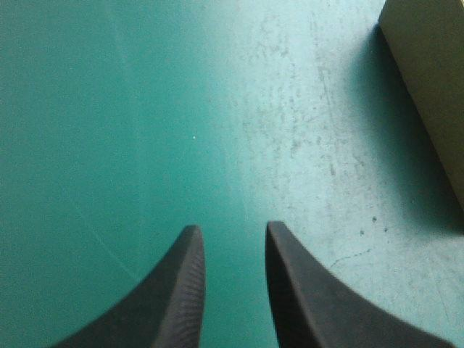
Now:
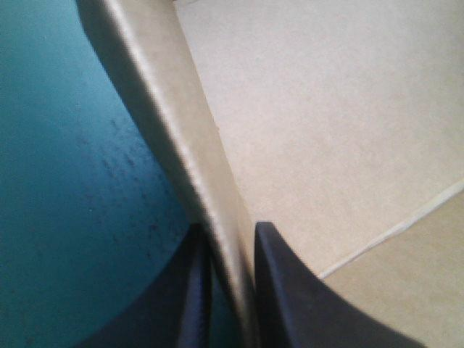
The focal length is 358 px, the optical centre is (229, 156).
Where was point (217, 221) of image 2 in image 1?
moved
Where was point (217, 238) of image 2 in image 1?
moved
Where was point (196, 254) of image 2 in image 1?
on the gripper
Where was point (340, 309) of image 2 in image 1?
on the gripper
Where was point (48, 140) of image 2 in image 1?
out of view
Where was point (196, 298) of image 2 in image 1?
on the gripper
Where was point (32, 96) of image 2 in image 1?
out of view
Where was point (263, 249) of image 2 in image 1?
on the gripper
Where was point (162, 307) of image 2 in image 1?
on the gripper
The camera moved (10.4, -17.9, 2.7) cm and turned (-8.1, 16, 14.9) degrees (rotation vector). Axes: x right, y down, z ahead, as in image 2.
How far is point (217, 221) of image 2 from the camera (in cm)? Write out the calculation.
Match in image 1: it moved, so can't triangulate
Depth by eye ≈ 10.4 cm
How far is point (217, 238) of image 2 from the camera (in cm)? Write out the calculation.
Match in image 1: it moved, so can't triangulate
Depth by eye ≈ 10.3 cm
